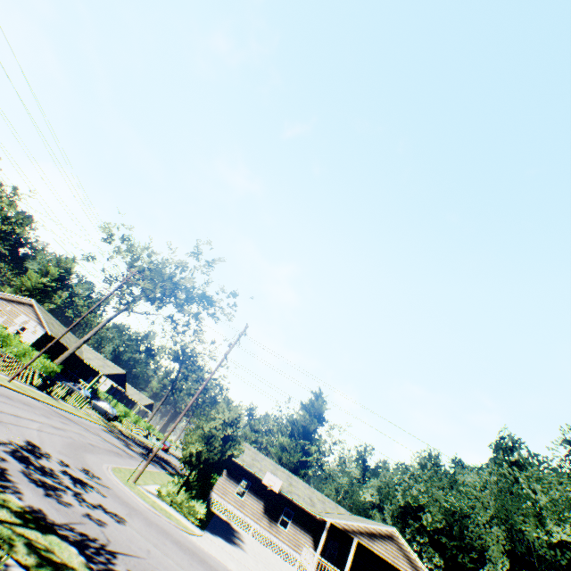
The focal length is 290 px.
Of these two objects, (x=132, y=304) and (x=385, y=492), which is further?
(x=385, y=492)

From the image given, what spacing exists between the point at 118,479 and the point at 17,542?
11.1 meters

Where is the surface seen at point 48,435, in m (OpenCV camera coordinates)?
(-12.01, 7.62, 14.48)

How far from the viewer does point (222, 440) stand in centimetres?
2003

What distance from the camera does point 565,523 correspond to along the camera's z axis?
20.1m

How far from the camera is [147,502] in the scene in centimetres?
1456

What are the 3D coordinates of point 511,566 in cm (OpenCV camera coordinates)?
(2088, 2599, 2636)

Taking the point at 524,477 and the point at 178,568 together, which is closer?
the point at 178,568

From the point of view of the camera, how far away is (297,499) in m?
28.2

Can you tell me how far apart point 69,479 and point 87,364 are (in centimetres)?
4728

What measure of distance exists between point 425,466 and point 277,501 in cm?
4021

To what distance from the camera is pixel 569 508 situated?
20.5 m

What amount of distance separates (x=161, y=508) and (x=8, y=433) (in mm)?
8451

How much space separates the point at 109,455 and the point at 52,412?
5351mm

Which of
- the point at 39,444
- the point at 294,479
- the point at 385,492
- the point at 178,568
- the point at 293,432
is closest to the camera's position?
the point at 178,568

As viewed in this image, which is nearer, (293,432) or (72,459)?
(72,459)

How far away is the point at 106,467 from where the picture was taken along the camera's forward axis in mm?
16047

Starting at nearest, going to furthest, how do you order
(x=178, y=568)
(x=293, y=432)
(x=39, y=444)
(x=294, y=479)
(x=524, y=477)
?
1. (x=178, y=568)
2. (x=39, y=444)
3. (x=524, y=477)
4. (x=294, y=479)
5. (x=293, y=432)

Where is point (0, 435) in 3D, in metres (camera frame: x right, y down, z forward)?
(-10.47, 5.52, 10.48)

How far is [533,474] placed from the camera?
27766mm

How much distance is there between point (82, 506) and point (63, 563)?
4278 millimetres

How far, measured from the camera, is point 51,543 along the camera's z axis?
6.44 m

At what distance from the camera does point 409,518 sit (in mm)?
45000
